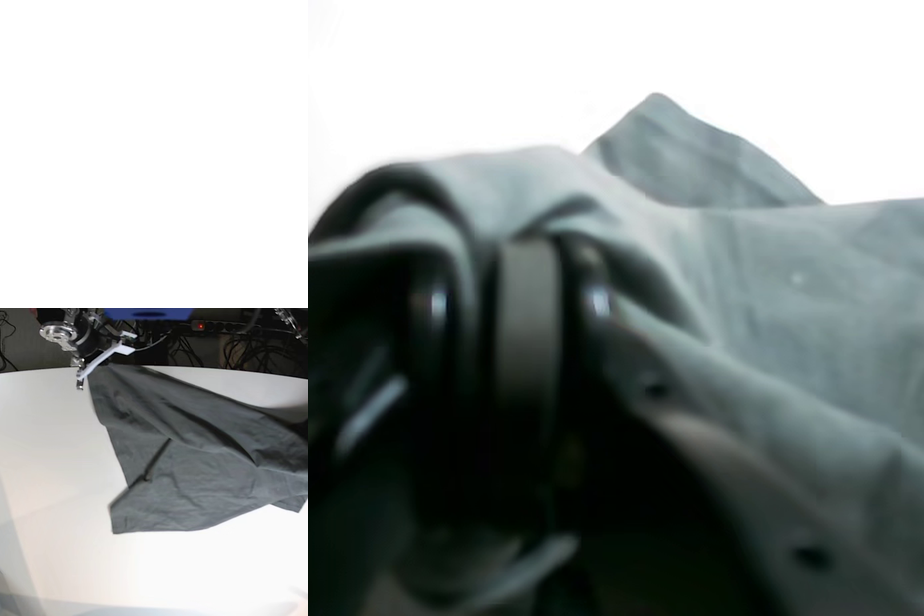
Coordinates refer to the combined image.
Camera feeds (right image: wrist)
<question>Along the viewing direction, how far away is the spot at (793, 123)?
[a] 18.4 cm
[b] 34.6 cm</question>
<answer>b</answer>
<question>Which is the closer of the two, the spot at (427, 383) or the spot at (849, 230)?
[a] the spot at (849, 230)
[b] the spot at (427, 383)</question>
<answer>b</answer>
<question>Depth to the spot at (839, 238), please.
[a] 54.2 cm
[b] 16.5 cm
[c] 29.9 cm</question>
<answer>c</answer>
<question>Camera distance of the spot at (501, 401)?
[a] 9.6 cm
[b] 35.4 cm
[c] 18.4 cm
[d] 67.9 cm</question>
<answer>a</answer>
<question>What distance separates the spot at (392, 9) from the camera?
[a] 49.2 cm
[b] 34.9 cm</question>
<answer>b</answer>
